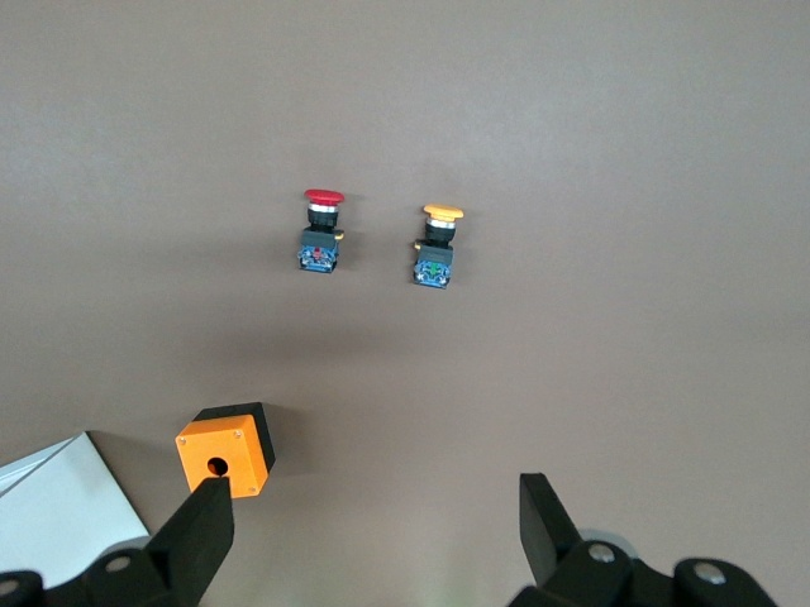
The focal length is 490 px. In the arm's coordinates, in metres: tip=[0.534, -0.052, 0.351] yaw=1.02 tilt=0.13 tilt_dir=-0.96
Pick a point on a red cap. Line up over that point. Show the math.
Red cap: at (322, 196)
Where the gripper would land: (411, 284)
Error right in the image: about -0.082 m
Error up in the image: about 0.090 m
Image right, in the arm's axes = (cos(yaw), sin(yaw)) = (cos(1.02), sin(1.02)) = (0.523, 0.852)
Image up, in the arm's axes = (-sin(yaw), cos(yaw)) = (-0.852, 0.523)
Move = error right * image right + error up * image up = -0.082 * (0.523, 0.852) + 0.090 * (-0.852, 0.523) = (-0.120, -0.023) m
Goal = tip + move = (0.534, -0.052) + (-0.120, -0.023) = (0.414, -0.075) m
Distance to move = sqrt((-0.120)^2 + (-0.023)^2) = 0.122 m
Lined up before moving (within 0.02 m)? 0.122 >= 0.02, so no
